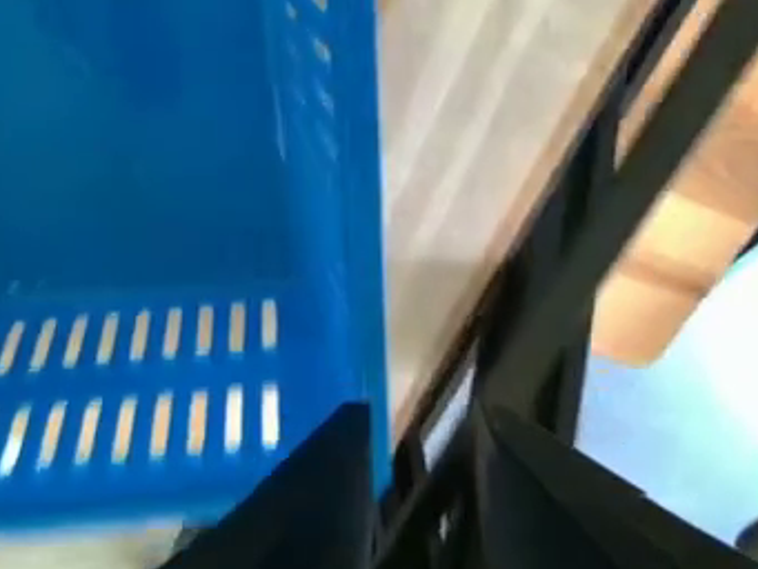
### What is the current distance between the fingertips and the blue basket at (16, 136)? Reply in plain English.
The separation between the fingertips and the blue basket at (16, 136) measures 8.7 inches.

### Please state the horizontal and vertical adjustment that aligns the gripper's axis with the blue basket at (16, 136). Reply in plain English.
To center the blue basket at (16, 136) on the tool axis, the gripper moves 5.4 inches to the left and 0.8 inches up.

